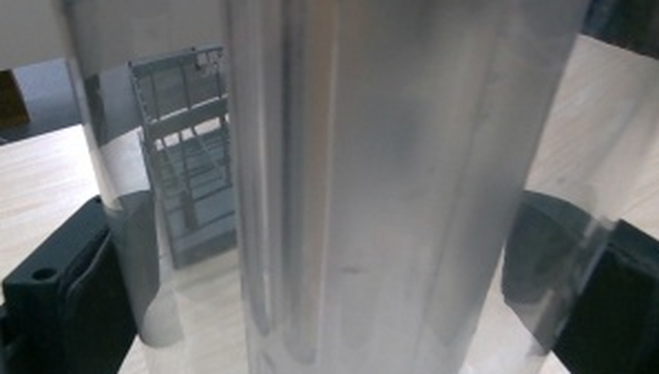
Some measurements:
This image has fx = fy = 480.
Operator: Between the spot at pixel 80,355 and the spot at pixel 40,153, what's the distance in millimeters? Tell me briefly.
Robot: 395 millimeters or so.
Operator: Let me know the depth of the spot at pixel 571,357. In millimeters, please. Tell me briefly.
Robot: I'd say 86 millimeters.
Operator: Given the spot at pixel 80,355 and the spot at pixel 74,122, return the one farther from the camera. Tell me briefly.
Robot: The spot at pixel 74,122, by depth.
